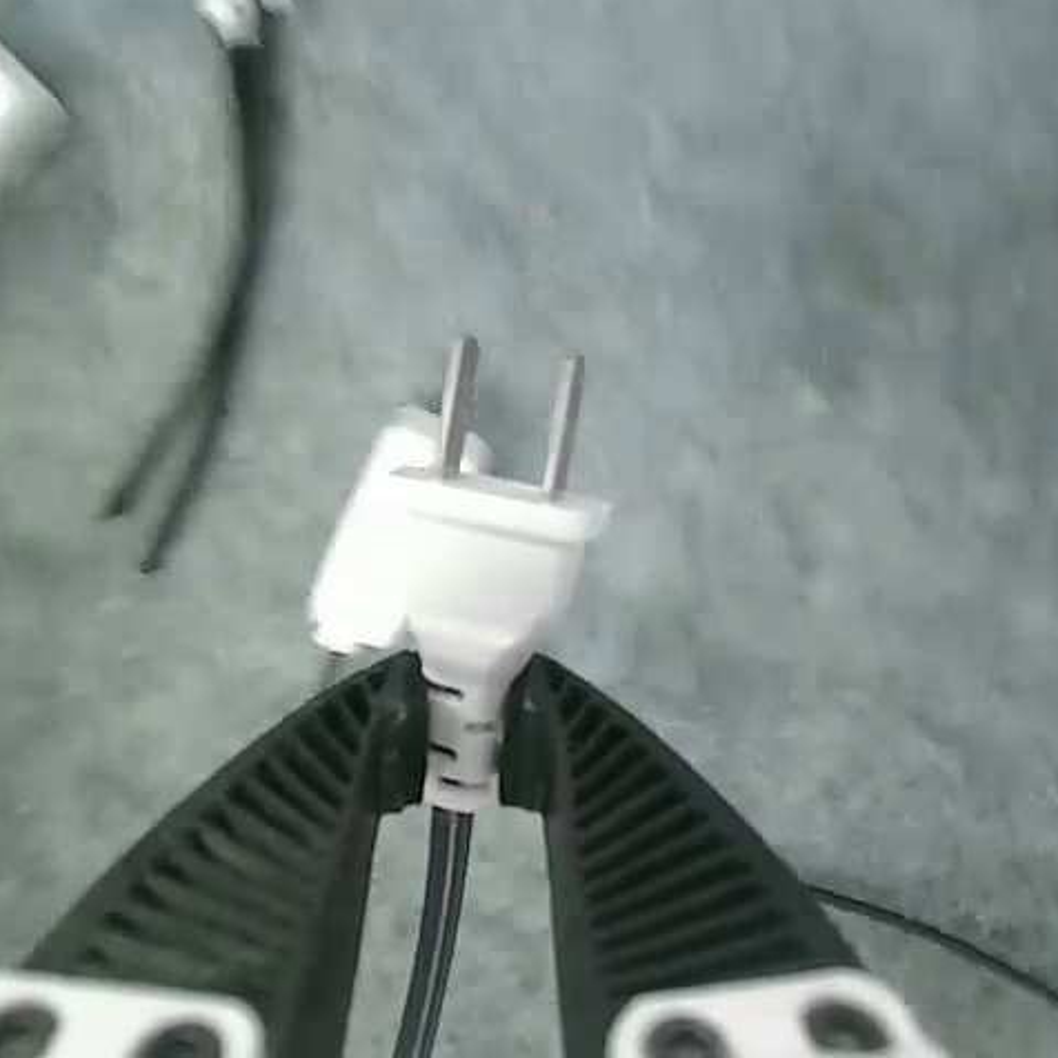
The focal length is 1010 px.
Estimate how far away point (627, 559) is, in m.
0.251
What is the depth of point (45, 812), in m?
0.259
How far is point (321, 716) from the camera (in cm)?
11.3
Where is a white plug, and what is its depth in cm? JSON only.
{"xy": [496, 545], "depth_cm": 11.2}
